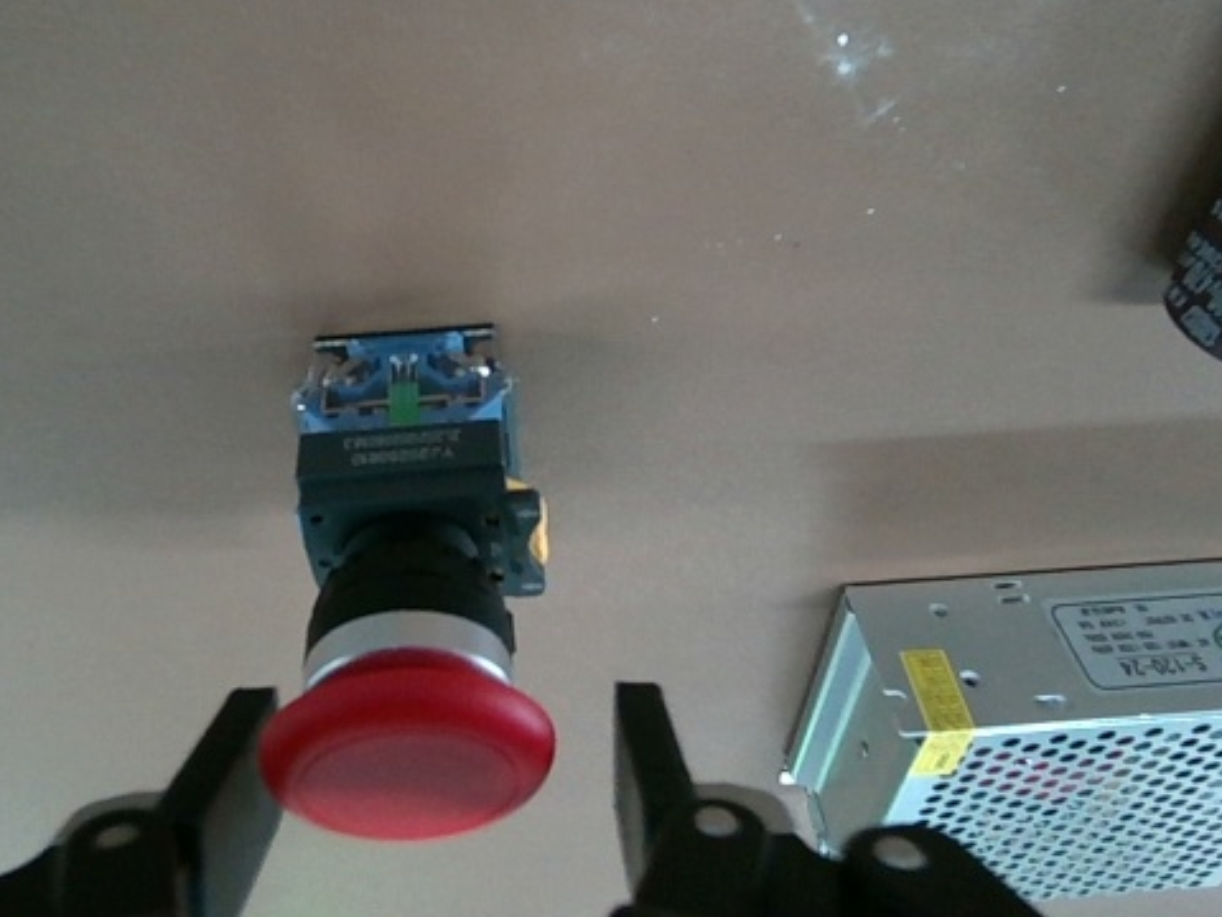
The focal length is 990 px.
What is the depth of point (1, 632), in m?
0.223
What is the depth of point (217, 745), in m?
0.139
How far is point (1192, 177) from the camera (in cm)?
16.5
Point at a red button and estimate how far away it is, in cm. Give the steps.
Location: (408, 745)
Opposite edges: (260, 745), (553, 745)
Apparent span = 553 - 260 = 293 px
True span ~ 3.8 cm
Distance from the camera = focal length * true span / apparent span = 990 * 3.8 / 293 = 12.8 cm
